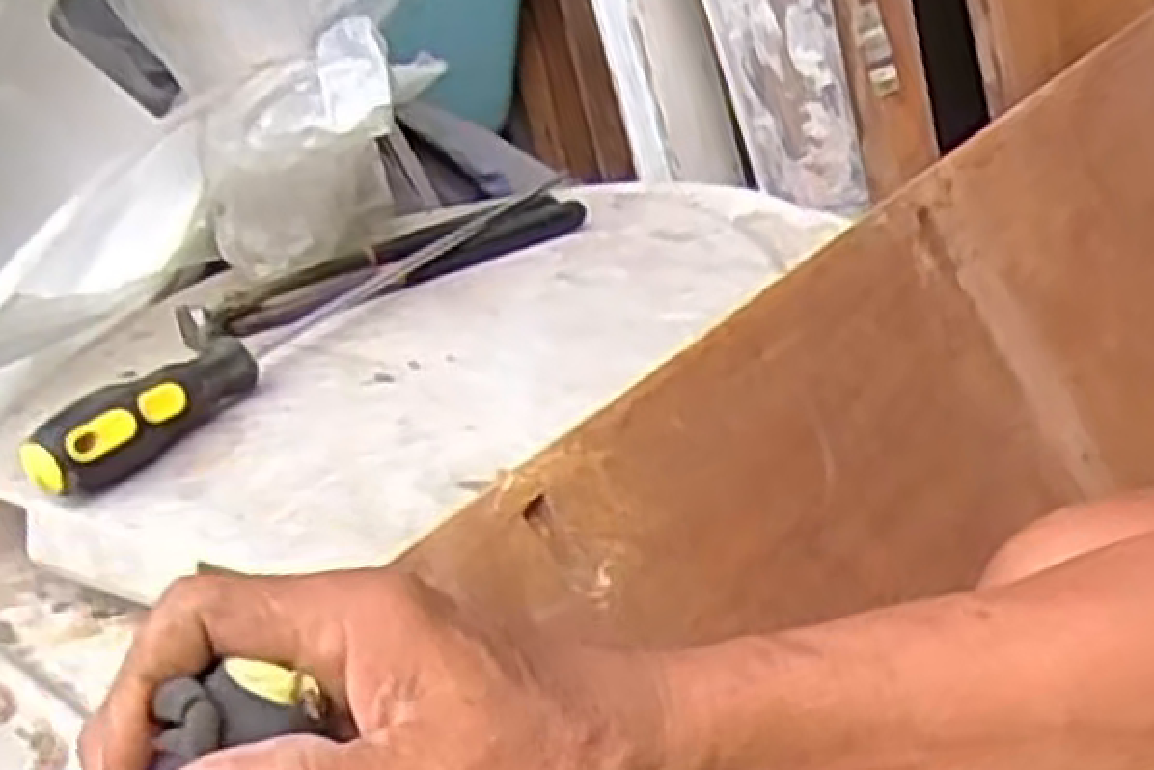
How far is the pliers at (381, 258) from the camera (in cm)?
68.6
